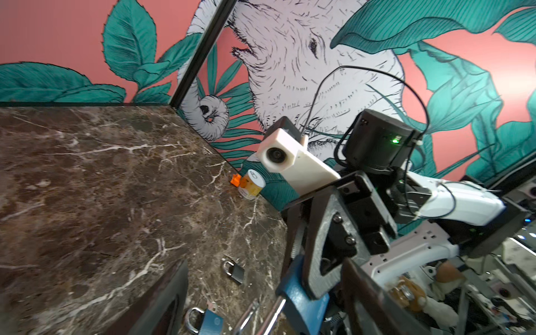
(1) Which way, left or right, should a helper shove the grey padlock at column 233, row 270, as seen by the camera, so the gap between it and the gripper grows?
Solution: left
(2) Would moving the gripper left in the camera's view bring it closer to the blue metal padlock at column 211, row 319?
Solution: yes
